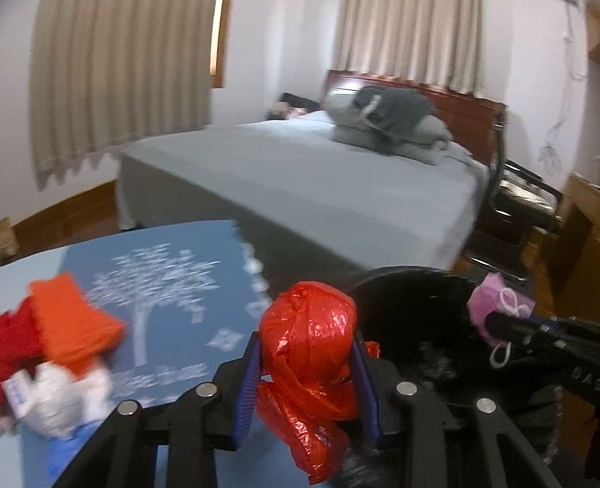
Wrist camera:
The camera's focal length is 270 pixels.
The range offset of point 297,67 beyond point 448,159 is 3.6 ft.
The camera sees point 324,158 at a depth of 3.7 ft.
The estimated depth of point 78,282 from the camera is 1.0 ft.
